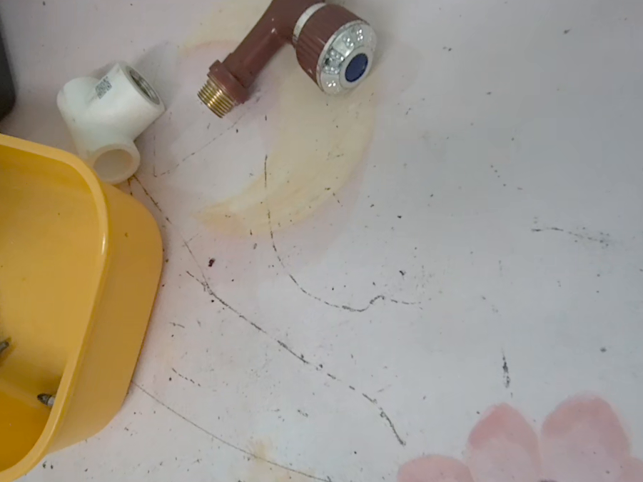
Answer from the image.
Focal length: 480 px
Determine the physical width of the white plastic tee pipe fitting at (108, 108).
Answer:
5.8cm
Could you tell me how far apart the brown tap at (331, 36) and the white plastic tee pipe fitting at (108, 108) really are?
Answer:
14.2cm
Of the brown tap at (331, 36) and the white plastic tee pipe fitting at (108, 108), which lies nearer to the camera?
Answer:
the brown tap
